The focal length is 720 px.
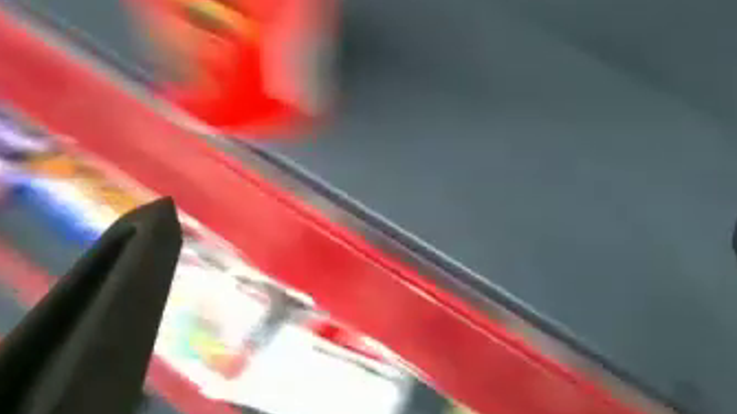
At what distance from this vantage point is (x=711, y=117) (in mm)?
316

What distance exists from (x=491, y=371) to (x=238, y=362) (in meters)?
0.440

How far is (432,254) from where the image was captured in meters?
0.260

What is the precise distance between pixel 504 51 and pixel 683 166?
0.306 feet

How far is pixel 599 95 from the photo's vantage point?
31.8cm

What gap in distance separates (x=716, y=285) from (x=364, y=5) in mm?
194

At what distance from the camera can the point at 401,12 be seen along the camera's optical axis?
338 mm

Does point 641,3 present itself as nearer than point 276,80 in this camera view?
No

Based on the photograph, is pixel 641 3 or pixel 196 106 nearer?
pixel 196 106

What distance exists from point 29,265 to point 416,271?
0.568 metres

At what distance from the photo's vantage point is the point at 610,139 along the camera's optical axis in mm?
303

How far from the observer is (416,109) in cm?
30.3

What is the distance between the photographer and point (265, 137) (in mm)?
284

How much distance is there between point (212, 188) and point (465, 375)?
0.388ft

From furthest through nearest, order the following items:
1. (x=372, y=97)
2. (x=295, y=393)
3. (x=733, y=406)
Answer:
(x=295, y=393) > (x=372, y=97) > (x=733, y=406)

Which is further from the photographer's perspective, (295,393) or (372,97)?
(295,393)

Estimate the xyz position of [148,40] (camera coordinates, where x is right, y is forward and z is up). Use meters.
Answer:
(-0.091, 0.311, 0.069)

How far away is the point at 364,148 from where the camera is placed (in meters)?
0.286

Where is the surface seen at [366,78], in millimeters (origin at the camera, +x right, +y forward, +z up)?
(0, 310, 54)

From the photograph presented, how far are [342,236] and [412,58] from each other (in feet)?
0.330

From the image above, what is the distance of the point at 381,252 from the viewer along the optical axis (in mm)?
259

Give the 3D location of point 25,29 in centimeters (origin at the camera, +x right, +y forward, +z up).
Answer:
(-14.1, 30.8, 7.2)

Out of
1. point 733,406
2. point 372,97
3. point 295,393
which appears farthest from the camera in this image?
point 295,393
